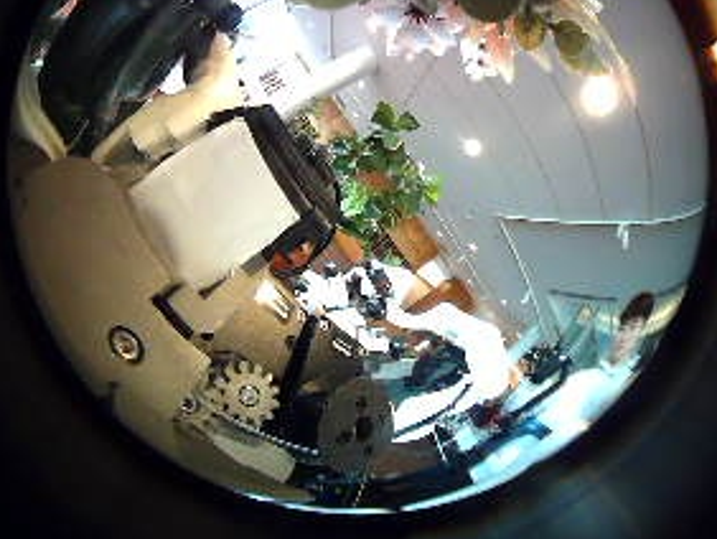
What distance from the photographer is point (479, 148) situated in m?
1.87

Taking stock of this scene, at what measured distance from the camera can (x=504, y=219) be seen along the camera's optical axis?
258.3 cm

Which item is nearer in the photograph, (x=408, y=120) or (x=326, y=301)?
(x=326, y=301)

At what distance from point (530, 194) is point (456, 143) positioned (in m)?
1.26

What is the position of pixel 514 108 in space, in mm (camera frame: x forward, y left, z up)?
(1007, -1517, 1224)

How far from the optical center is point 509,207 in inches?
89.03

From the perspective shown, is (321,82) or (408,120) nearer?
(408,120)

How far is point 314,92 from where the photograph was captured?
77.79 inches

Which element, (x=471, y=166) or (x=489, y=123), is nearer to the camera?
(x=489, y=123)

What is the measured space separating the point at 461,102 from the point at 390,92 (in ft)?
5.17

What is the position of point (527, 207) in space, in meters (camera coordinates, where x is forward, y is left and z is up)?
(1.946, -2.178, 0.496)

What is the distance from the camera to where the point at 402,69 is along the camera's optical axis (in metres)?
1.60

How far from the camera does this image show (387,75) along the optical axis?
1.91 m

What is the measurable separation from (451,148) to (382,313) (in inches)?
116.74

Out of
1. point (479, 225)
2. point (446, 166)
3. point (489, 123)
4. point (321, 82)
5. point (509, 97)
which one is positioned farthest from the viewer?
point (479, 225)

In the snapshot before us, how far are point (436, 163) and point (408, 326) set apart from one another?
3.40 meters

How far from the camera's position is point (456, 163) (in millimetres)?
2536

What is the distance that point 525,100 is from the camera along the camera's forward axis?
33.69 inches

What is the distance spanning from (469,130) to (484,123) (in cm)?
30.7

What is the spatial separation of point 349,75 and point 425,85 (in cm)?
131.4

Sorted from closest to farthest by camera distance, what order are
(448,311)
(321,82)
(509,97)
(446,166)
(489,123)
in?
(448,311), (509,97), (489,123), (321,82), (446,166)

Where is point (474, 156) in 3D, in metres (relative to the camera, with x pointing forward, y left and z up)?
(2.055, -1.623, 1.339)

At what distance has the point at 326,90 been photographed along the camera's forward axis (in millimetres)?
2016
